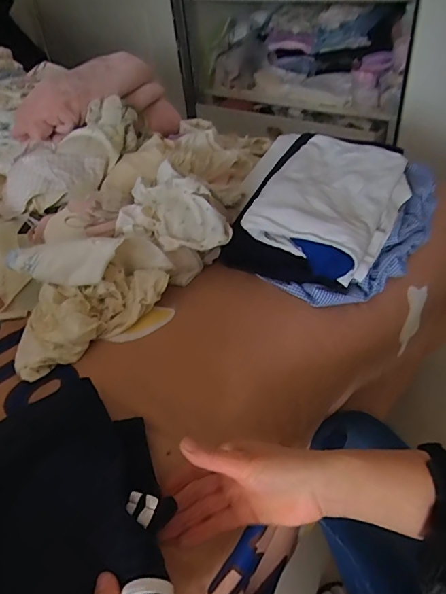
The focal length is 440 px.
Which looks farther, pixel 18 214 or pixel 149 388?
pixel 18 214

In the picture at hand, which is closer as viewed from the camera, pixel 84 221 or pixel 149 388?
pixel 149 388

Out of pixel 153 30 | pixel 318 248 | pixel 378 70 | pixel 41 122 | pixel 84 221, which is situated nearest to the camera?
pixel 318 248

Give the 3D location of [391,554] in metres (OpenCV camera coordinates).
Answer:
(0.174, 0.266, 0.457)

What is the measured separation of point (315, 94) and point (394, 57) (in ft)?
0.937

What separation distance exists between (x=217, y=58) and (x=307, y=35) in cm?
36.6

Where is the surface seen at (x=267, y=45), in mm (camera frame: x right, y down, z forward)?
(177, -1001, 1756)

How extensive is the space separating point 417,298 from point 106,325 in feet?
1.480

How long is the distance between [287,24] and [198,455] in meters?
1.721

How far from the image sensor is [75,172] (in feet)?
2.572

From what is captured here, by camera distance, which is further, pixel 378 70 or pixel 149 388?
pixel 378 70

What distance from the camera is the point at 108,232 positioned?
2.021 feet

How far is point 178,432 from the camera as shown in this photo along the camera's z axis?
46.5 centimetres

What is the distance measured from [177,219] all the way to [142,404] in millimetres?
241

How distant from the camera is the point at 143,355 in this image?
536 millimetres

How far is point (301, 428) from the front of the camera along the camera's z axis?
50.4 centimetres

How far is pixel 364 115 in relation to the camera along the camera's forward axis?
149.8 cm

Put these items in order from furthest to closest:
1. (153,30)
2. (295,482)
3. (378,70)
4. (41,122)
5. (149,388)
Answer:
1. (153,30)
2. (378,70)
3. (41,122)
4. (149,388)
5. (295,482)

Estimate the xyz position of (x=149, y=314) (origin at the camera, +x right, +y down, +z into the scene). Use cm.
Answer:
(-9.6, 2.3, 57.8)

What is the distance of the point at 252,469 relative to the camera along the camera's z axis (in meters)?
0.367

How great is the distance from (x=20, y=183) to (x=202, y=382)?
0.536m

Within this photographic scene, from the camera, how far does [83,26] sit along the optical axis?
1.878 m

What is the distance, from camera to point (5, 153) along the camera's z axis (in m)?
1.001
